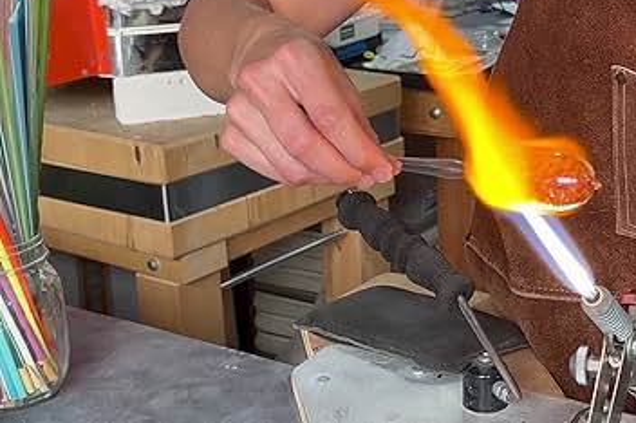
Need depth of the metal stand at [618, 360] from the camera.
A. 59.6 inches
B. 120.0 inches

A. 59.6 inches

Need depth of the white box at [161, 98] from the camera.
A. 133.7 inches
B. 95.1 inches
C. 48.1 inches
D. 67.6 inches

B. 95.1 inches

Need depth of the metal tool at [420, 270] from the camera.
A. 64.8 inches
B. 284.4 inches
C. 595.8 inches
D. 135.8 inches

A. 64.8 inches

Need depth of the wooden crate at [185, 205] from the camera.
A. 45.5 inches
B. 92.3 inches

B. 92.3 inches

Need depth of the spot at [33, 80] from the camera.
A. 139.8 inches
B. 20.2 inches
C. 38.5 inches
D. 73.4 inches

D. 73.4 inches

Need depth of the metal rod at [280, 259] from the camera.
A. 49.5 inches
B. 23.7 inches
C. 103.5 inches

C. 103.5 inches

